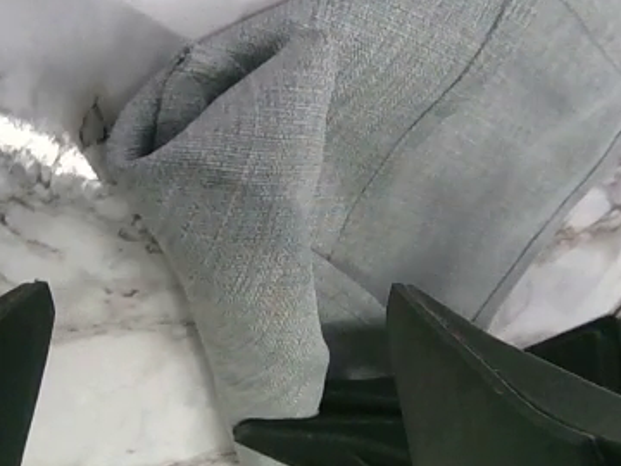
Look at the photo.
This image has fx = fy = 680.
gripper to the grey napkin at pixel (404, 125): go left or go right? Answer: Right.
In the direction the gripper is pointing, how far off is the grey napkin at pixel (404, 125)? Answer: 8.8 centimetres.
